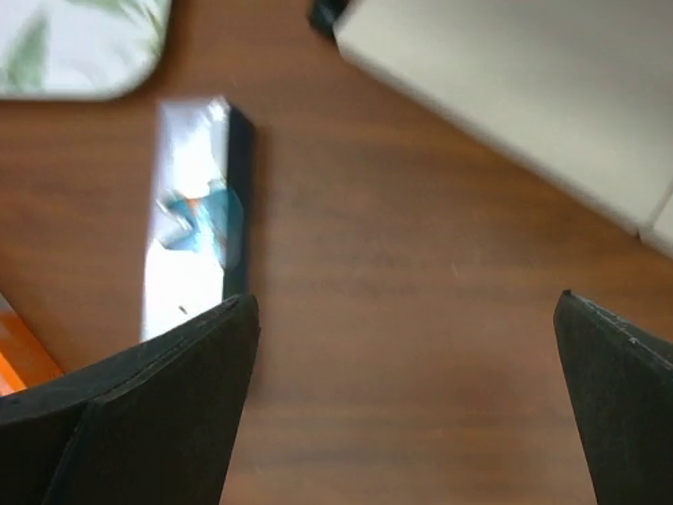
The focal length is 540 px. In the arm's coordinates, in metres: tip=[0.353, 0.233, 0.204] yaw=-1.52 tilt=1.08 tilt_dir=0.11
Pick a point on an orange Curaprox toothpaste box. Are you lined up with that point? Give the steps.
Orange Curaprox toothpaste box: at (6, 358)
Going straight down, the gripper lands at: (441, 329)
Error right in the picture ≈ -0.265 m
Error up in the picture ≈ -0.020 m
Picture right, in the arm's axes = (cos(yaw), sin(yaw)) = (cos(-1.52), sin(-1.52)) = (0.051, -0.999)
Picture up, in the arm's axes = (-sin(yaw), cos(yaw)) = (0.999, 0.051)
Move = error right * picture right + error up * picture up = -0.265 * (0.051, -0.999) + (-0.020) * (0.999, 0.051) = (-0.033, 0.264) m
Goal = tip + move = (0.353, 0.233) + (-0.033, 0.264) = (0.320, 0.497) m
Distance to move = sqrt((-0.033)^2 + 0.264^2) = 0.266 m
Lined up (within 0.02 m)? 0.266 >= 0.02, so no
